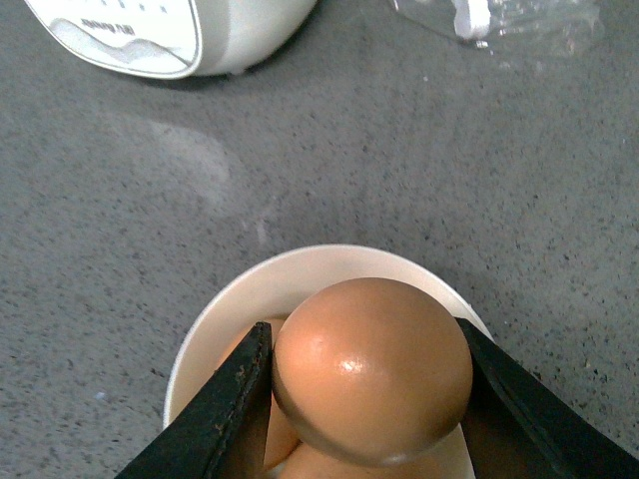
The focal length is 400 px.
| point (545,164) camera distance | 10 inches |
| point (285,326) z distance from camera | 4 inches |
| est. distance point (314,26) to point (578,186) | 10 inches |
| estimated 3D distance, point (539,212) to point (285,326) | 8 inches |
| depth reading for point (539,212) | 9 inches |
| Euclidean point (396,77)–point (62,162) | 10 inches |
